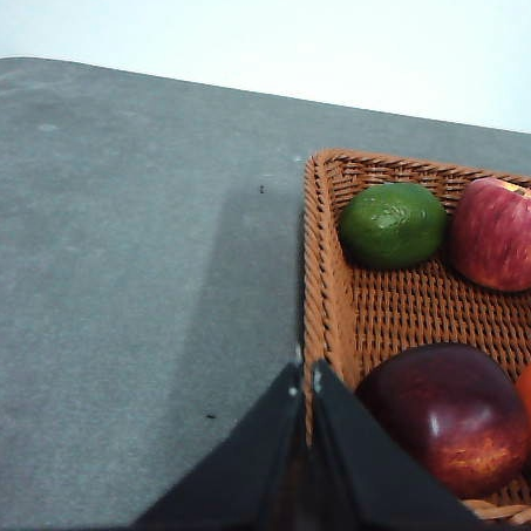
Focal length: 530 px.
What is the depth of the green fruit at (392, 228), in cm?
35.3
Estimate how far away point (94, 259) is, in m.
0.348
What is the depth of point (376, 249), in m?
0.340
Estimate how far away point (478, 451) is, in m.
0.189
